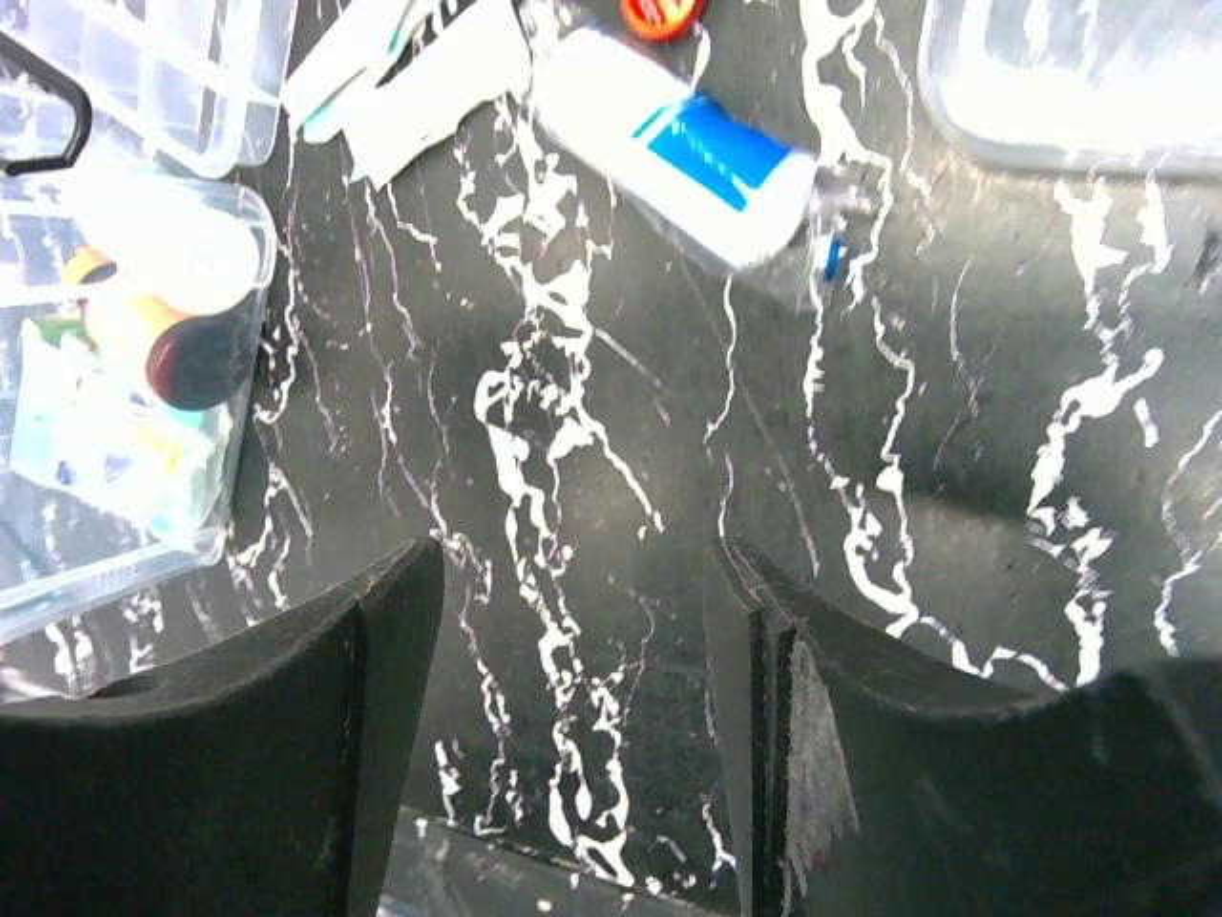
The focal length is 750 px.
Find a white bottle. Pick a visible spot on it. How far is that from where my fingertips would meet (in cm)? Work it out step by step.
Where the fingertips would meet: pixel (571, 550), depth ≈ 14.9 cm
White bottle: pixel (732, 186), depth ≈ 19.3 cm
Ahead = object depth - fingertip depth = 19.3 - 14.9 = 4.4 cm
Right of the fingertips ≈ 3.9 cm
Down from the fingertips ≈ -8.9 cm
Straight-line distance = √(ahead² + right² + down²) = √(4.4² + 3.9² + (-8.9)²) = 10.7 cm
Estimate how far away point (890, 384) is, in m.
0.213
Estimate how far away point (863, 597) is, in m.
0.231
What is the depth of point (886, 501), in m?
0.221
